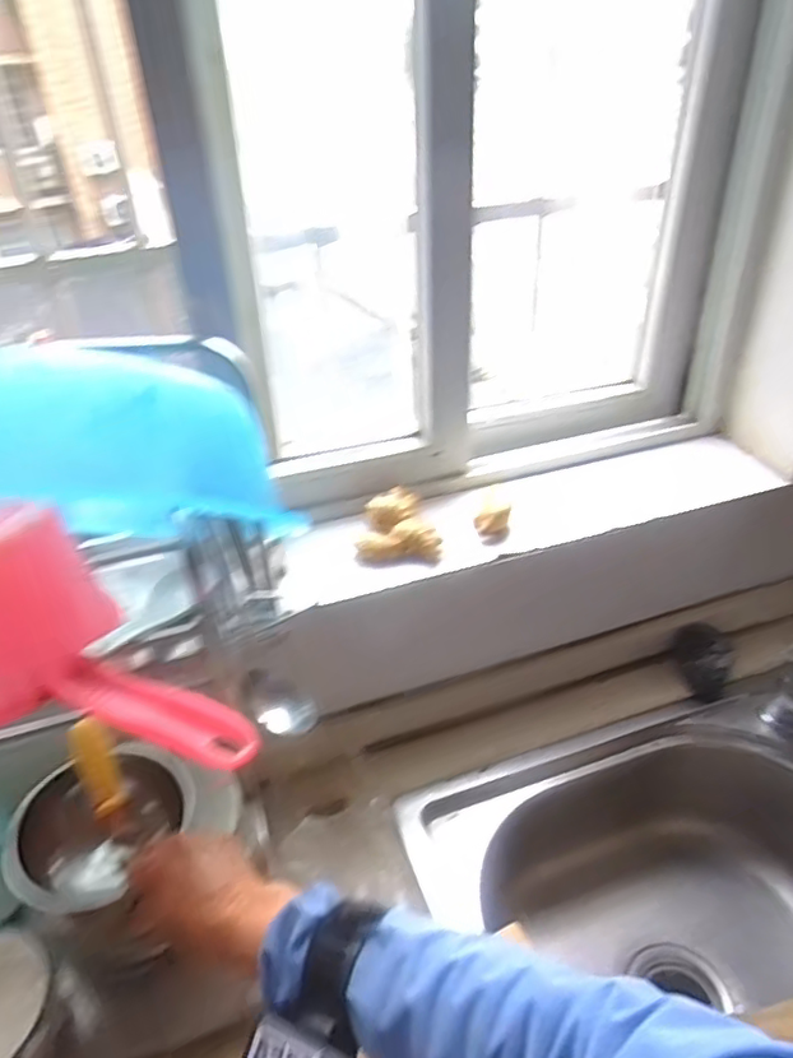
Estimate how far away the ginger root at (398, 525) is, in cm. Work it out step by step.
Opposite edges: (354, 542), (441, 542)
Physical size ≈ 9.2 cm
Apparent size = 441 - 354 = 87 px
Focal length ≈ 710 px
Depth = focal length × physical size / apparent size = 710 × 9.2 / 87 = 75.1 cm
